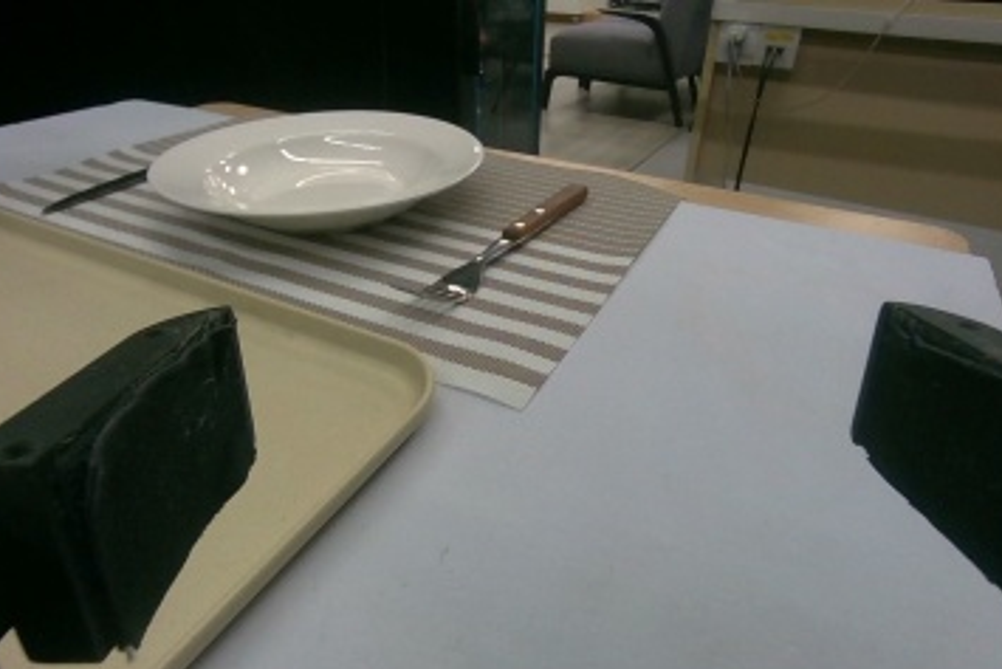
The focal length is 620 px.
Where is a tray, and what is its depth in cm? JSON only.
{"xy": [32, 294], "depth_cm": 31.4}
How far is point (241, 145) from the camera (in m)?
0.447
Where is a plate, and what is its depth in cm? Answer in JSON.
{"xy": [306, 173], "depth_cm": 45.4}
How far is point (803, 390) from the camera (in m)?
0.263
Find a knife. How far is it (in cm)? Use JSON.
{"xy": [119, 184], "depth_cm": 44.9}
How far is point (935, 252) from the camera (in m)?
0.379
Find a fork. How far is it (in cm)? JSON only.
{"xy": [455, 286], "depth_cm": 33.1}
